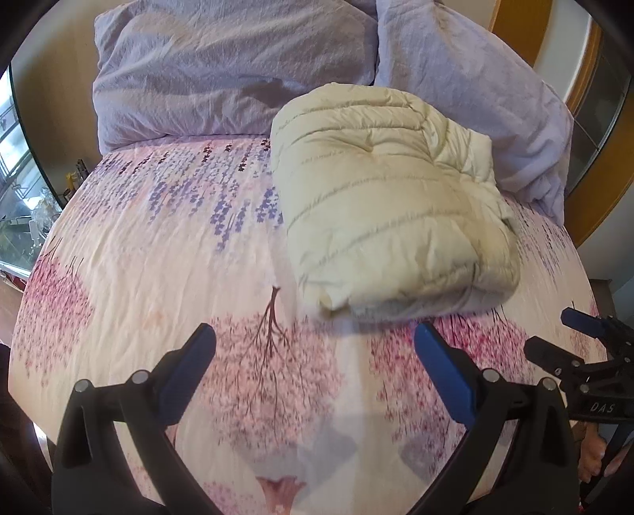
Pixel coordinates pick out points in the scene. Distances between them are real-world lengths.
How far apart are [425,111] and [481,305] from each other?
0.256 m

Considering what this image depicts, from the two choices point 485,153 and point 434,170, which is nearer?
point 434,170

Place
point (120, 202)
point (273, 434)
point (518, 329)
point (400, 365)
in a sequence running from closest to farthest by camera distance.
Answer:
point (273, 434) < point (400, 365) < point (518, 329) < point (120, 202)

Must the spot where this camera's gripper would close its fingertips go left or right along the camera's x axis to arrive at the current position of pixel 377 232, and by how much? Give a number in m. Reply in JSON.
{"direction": "right", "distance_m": 0.043}

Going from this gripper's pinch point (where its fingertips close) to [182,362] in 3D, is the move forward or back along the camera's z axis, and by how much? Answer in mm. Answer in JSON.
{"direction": "back", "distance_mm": 55}

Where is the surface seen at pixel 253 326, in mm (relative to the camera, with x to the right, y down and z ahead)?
(-56, 60, 207)

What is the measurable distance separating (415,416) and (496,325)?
15.9 cm

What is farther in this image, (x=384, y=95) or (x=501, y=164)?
(x=501, y=164)

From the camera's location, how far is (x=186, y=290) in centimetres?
21.6

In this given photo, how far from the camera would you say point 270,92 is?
12.89 inches

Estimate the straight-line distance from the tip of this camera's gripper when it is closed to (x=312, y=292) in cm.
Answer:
4.9

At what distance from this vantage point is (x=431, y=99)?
30.6cm

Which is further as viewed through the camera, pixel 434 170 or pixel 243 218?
pixel 243 218

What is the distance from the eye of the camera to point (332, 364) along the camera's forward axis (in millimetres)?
196

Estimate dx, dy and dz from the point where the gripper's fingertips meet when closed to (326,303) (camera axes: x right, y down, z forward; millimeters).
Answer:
(8, -3, 43)

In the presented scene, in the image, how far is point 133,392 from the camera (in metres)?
0.054

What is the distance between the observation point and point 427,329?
3.91 inches

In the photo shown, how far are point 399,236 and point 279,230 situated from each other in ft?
0.485

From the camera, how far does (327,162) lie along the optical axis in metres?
0.206

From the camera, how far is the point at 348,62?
0.292 m

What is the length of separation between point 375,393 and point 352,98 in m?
0.321

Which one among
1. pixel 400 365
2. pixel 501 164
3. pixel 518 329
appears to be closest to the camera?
pixel 400 365

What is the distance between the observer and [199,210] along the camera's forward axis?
10.77 inches

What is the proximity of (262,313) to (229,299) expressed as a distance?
3.5 cm

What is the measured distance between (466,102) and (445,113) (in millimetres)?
46

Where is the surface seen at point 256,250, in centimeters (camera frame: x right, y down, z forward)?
(-6.3, -0.8, 25.1)

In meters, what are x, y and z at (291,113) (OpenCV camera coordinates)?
(-0.030, -0.178, 0.259)
